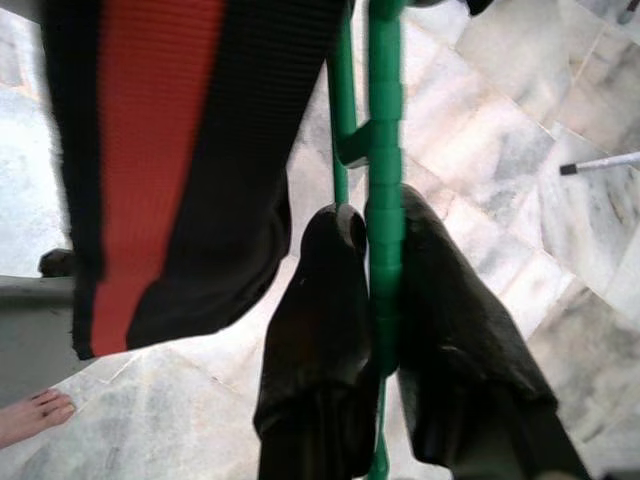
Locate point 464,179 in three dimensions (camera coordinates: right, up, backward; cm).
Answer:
(32.5, 12.5, -91.3)

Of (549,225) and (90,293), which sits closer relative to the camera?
(90,293)

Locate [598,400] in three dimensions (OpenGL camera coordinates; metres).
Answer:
(0.663, -0.395, -0.962)

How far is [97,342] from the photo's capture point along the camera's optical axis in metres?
0.135

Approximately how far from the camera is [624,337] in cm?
99.4

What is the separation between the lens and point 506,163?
94.3 cm

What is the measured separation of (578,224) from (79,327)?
1.115 meters

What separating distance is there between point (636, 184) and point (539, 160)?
29.9 cm

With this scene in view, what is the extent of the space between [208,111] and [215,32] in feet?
0.040

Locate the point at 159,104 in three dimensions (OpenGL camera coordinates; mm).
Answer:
(-26, 21, -65)

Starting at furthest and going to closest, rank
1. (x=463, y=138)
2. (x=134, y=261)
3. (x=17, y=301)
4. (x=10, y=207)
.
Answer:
(x=463, y=138), (x=10, y=207), (x=17, y=301), (x=134, y=261)

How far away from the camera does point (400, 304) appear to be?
68mm

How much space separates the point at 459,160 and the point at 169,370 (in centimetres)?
74.0

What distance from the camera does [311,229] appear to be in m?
0.084

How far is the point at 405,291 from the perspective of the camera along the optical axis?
6.6 centimetres

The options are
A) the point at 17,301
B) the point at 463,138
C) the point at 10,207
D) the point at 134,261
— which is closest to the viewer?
the point at 134,261

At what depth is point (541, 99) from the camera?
97.7 centimetres

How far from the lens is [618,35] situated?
104.6 centimetres

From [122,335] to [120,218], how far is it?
0.077m

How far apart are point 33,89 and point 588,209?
1.206 meters

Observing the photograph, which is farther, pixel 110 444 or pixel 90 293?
pixel 110 444

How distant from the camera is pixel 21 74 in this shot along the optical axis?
27.09 inches
